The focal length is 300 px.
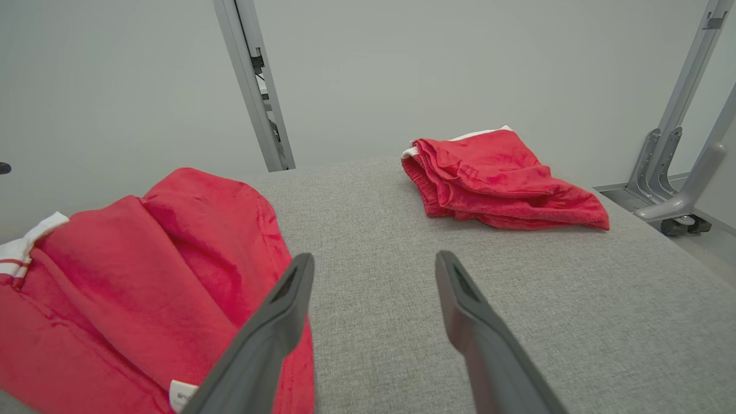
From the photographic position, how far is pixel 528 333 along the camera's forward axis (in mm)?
177

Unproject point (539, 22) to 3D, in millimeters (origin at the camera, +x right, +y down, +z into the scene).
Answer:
(364, -393, 628)

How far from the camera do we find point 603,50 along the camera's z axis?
669mm

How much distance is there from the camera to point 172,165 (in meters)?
0.681

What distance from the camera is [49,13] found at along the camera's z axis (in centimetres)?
50.8

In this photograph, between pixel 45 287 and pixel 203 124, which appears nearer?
pixel 45 287

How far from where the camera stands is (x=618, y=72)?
0.698 m

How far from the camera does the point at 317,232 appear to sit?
27.8cm

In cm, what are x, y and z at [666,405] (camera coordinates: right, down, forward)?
(14.6, 9.7, 13.7)

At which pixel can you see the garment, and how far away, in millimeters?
(132, 278), 201 millimeters

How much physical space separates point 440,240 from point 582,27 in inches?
27.57

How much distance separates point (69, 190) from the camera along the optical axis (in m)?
0.671

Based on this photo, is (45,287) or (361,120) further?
(361,120)

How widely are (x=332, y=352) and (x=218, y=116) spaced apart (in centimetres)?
62.5

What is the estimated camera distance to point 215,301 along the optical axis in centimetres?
19.7

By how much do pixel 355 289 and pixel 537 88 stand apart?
0.718 meters

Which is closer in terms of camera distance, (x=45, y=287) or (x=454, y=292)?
(x=454, y=292)

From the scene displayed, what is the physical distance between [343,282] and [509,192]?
151 mm
